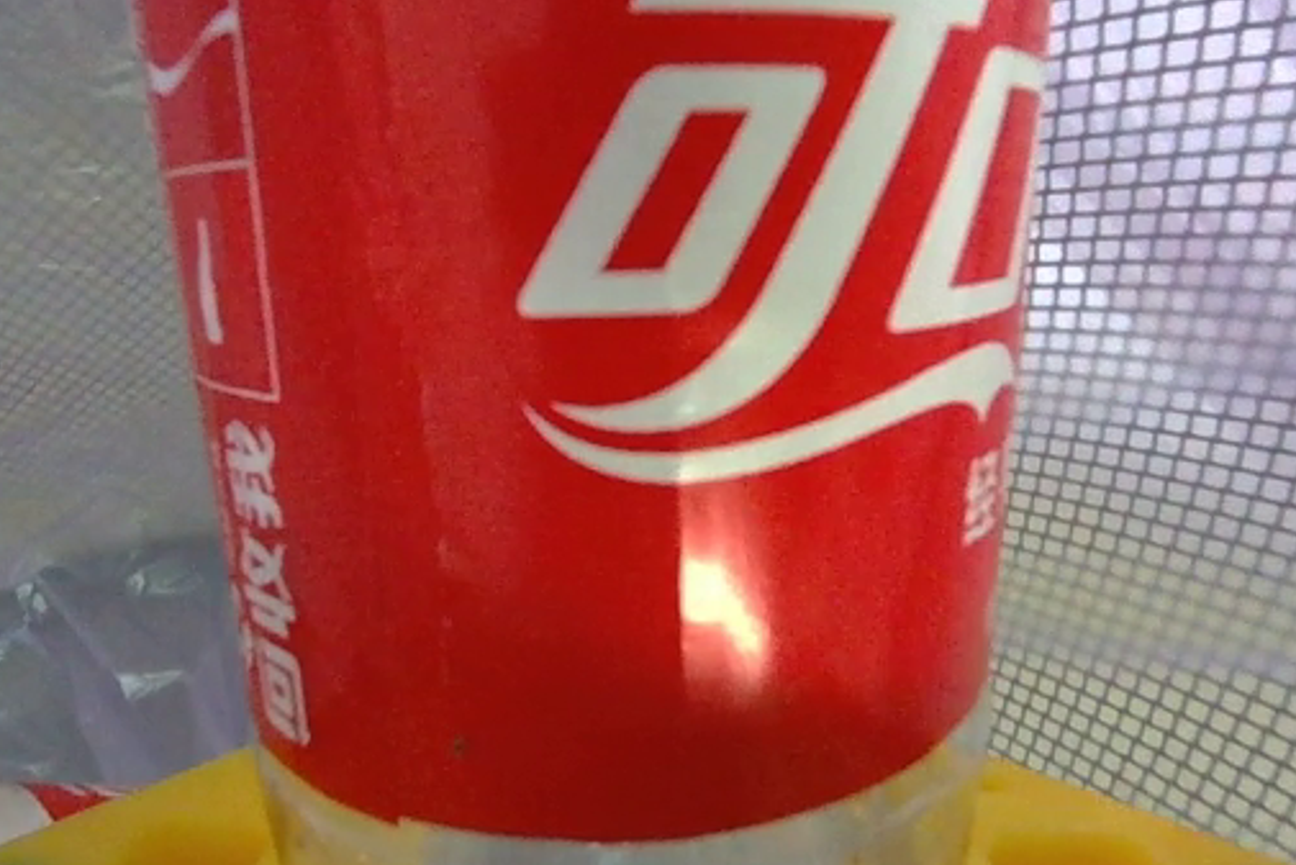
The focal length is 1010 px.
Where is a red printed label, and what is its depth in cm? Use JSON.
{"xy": [599, 116], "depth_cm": 4.7}
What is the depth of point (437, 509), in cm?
5.1
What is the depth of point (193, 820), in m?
0.07
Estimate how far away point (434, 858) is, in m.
0.06
